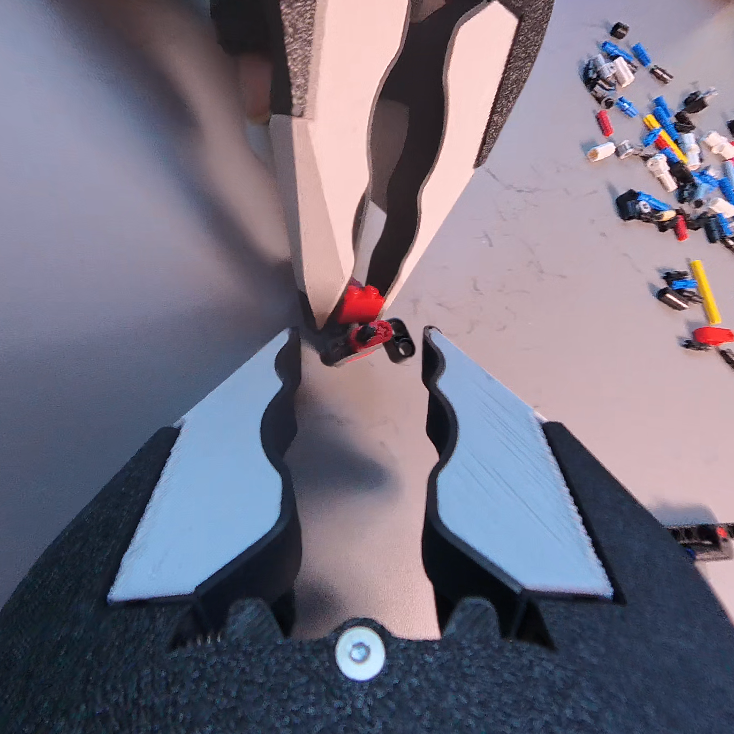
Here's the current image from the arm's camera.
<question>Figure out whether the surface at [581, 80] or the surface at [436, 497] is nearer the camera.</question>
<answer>The surface at [436, 497].</answer>
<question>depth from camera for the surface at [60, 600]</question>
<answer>~6.0 cm.</answer>
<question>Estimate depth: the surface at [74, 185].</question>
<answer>~14.3 cm.</answer>
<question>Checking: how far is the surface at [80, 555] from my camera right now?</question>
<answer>~6.6 cm.</answer>
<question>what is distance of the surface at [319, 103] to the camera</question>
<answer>~10.5 cm.</answer>
